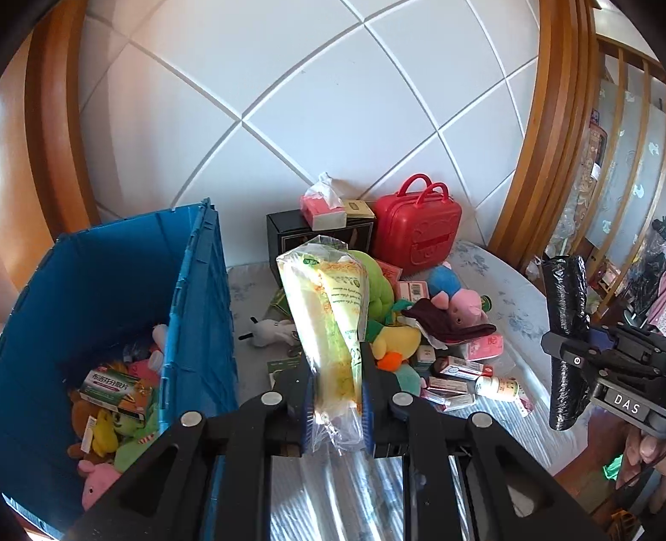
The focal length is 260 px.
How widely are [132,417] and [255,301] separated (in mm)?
462

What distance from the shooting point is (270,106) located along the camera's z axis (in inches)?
22.81

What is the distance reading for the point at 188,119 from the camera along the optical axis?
20.44 inches

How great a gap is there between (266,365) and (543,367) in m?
0.81

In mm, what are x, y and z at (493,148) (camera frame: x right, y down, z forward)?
(667, -516, 860)

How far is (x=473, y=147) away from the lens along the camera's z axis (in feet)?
2.74

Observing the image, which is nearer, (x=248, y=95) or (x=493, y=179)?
(x=248, y=95)

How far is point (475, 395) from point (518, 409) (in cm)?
13.9

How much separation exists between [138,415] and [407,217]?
773 millimetres

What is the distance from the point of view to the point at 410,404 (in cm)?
7.4

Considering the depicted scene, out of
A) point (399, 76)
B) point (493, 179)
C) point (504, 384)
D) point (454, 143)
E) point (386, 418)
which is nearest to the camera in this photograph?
point (386, 418)

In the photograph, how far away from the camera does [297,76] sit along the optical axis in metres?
0.55

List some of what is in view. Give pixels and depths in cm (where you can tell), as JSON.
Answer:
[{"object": "medicine box", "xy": [114, 388]}, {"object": "green plush", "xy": [377, 288], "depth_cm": 56.5}, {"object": "blue crate", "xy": [198, 301], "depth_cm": 29.0}, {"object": "clear yellow-green snack bag", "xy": [331, 317]}]

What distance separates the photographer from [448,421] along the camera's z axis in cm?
6.7

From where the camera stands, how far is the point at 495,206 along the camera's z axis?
1072 mm

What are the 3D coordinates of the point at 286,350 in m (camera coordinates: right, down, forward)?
(-0.110, 0.189, 0.594)

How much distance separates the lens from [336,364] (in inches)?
4.22

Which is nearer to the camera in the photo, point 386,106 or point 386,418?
point 386,418
